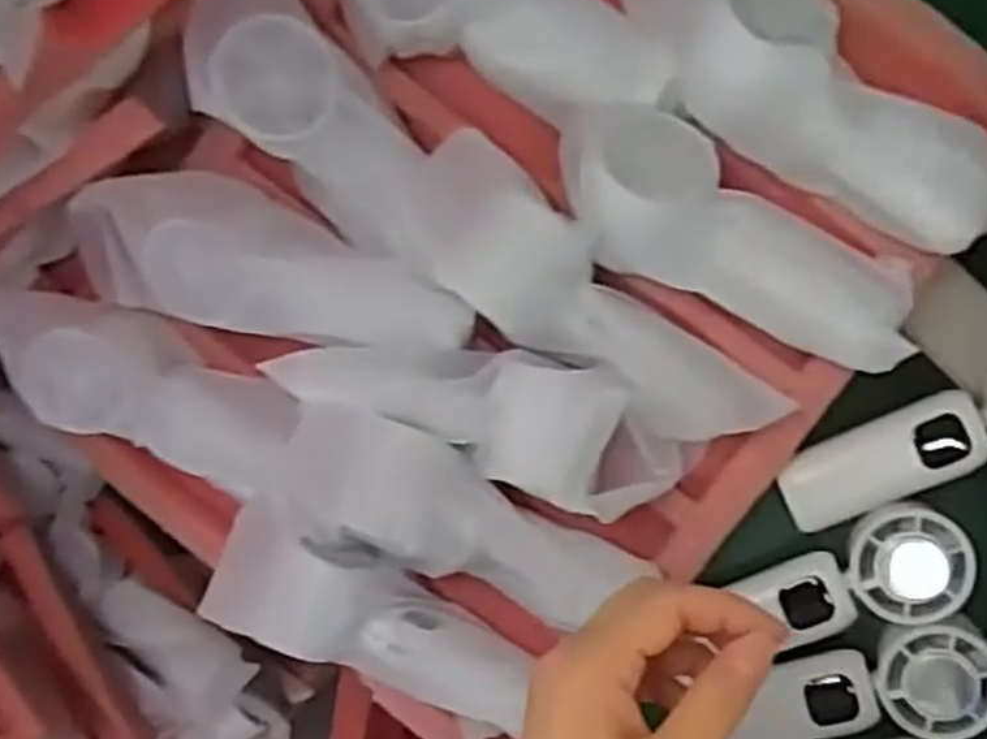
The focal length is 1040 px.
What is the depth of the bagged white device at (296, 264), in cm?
48.9
